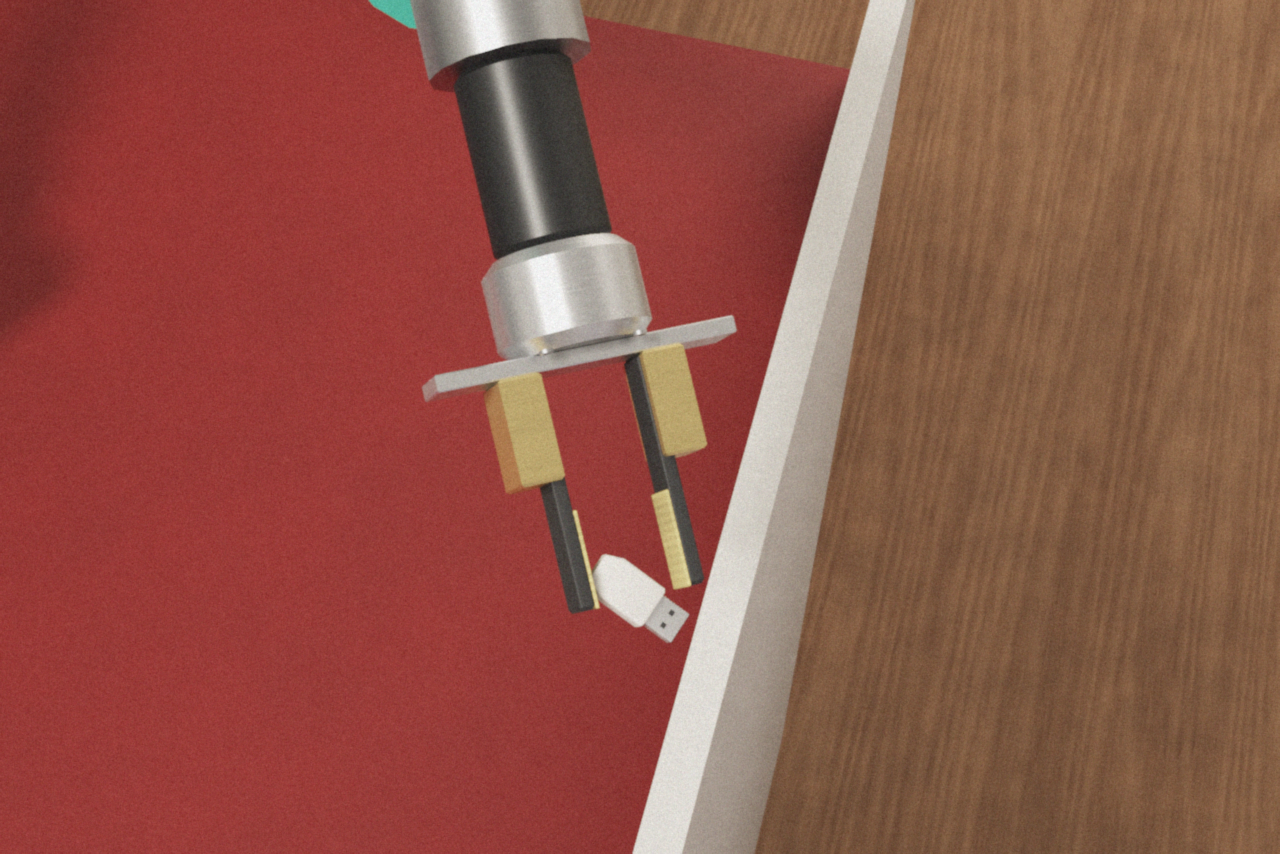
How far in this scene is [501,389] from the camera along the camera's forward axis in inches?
29.30

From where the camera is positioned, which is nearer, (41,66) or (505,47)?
(505,47)

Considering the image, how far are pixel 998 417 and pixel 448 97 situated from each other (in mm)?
1142

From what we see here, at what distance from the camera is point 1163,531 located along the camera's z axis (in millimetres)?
2317

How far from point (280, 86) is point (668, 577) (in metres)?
0.443

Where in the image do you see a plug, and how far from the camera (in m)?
(636, 597), 0.756 m

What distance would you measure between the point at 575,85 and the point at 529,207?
5.0 centimetres

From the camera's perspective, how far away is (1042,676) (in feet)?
7.226

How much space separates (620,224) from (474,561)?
0.261 metres

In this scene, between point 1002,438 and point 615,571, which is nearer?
point 615,571

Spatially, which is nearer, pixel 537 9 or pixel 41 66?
pixel 537 9

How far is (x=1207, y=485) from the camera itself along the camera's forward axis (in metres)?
2.356

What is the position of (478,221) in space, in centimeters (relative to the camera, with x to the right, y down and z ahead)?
(-9.9, -12.5, 133.8)

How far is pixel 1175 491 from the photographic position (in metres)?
2.349

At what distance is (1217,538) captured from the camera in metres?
2.314

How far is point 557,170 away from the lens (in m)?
0.751

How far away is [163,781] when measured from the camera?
1.100 m

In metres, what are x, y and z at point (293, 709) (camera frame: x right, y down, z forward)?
(-0.178, 0.145, 1.128)
